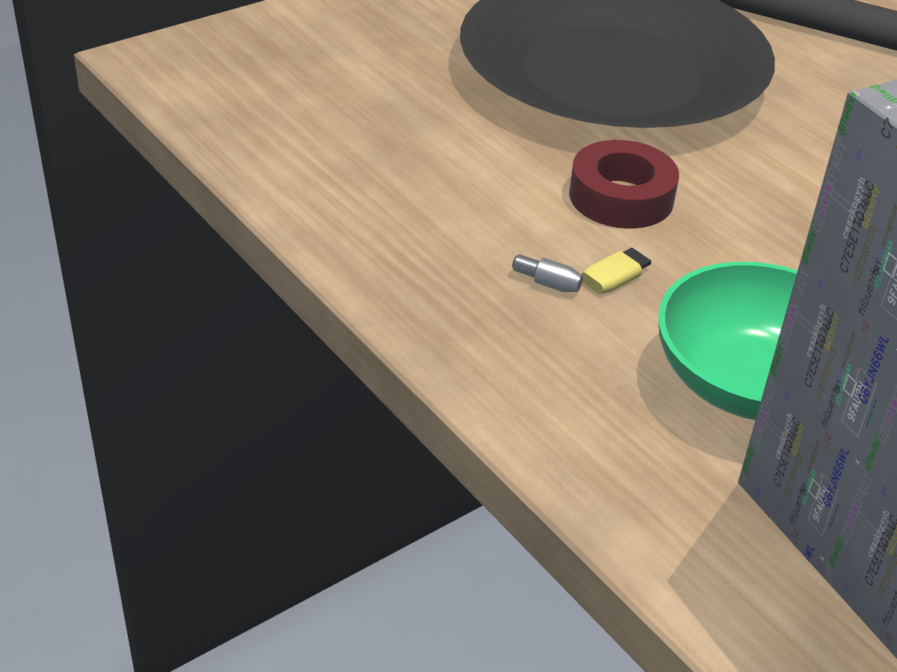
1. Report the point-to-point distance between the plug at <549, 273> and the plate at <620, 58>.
24.1 cm
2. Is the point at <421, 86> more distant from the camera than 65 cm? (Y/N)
Y
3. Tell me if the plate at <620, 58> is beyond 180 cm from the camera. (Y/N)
N
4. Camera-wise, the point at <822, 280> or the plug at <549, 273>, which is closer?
The point at <822, 280>
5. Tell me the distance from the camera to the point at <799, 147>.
78.9 cm
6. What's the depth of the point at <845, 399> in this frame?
49.8 cm
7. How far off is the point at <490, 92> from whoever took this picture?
81.9 cm
